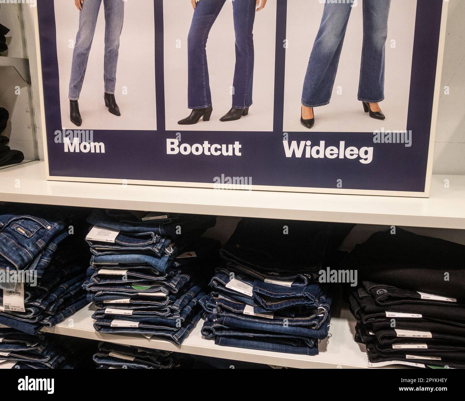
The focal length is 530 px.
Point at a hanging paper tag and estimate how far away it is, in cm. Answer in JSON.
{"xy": [102, 234], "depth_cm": 127.8}
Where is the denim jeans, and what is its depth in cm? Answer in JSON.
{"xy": [153, 225], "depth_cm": 125.4}
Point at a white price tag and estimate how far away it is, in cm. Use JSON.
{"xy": [394, 363], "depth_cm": 114.9}
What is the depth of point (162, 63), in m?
1.307
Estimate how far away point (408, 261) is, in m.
1.192
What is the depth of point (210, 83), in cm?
128.9
